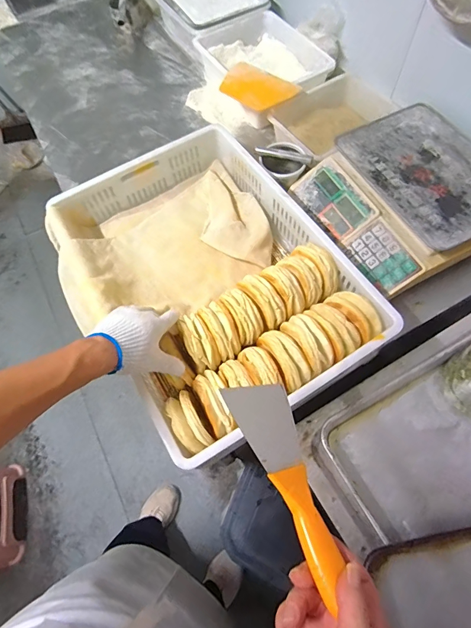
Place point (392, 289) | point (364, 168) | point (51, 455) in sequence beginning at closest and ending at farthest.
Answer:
point (392, 289)
point (364, 168)
point (51, 455)

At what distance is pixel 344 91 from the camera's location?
3.249ft

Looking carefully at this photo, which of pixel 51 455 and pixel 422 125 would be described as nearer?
pixel 422 125

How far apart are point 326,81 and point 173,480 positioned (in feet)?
4.50

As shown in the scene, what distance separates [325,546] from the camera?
13.25 inches

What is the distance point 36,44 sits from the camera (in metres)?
1.35

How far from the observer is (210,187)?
83.8 centimetres

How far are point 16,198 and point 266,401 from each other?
232.1cm

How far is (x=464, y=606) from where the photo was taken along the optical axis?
0.51m

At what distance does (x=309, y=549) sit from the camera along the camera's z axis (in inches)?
13.27

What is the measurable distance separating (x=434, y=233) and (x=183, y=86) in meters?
0.89

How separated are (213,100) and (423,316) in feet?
2.75

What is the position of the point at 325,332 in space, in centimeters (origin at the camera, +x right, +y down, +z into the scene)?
(14.8, 3.0, 60.0)

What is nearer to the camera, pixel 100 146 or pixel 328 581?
pixel 328 581

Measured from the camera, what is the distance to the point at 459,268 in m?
0.78

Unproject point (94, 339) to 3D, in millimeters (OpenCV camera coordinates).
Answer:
(-185, 34, 477)

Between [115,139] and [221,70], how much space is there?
386 millimetres

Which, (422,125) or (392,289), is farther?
(422,125)

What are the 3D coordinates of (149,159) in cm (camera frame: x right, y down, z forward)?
(-18.8, -33.9, 80.1)

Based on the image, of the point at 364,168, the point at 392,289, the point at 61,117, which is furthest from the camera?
the point at 61,117

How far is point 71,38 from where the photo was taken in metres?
1.30

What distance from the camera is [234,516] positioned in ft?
3.27

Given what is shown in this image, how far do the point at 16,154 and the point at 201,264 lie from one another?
2.22m
